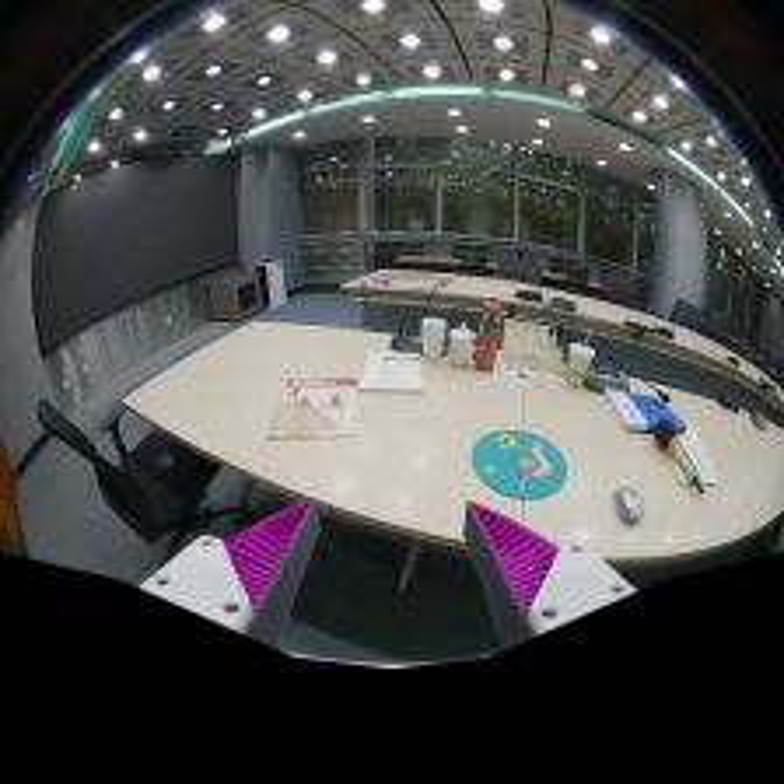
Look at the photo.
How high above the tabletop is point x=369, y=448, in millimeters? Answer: Approximately 0 mm.
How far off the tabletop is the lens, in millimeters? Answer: Approximately 446 mm.
